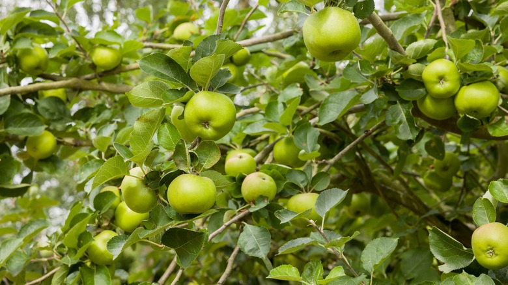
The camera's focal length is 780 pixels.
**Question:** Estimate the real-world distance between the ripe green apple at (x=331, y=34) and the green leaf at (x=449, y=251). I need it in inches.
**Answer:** 13.6 inches.

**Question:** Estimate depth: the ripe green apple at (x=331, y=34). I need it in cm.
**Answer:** 106.9 centimeters.

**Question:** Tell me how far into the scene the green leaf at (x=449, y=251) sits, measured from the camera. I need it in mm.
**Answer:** 1089 millimeters.

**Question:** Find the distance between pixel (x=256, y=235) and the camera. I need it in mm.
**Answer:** 1203 millimeters.

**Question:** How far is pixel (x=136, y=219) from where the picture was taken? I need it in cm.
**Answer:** 132.0 centimeters.

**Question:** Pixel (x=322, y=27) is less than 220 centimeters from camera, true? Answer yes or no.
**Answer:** Yes.

